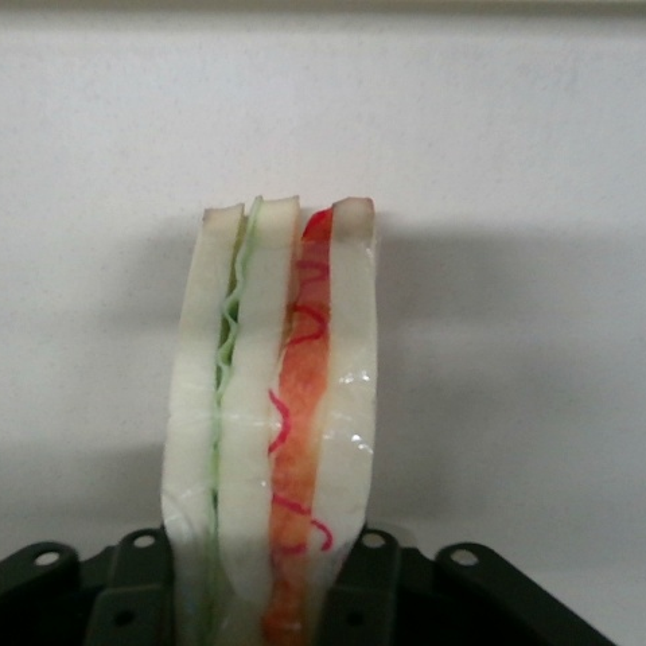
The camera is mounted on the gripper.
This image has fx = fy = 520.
1. What's the left/right, up/down, in/out move that gets the jaws onto the cream tray located at 553,335 in inches? Just the number. Use signs: + is right and up and forward.
(3.8, 1.8, 1.0)
2. Using the camera on the wrist, should the hand be nudged up or down to point right at the sandwich located at 271,404?
up
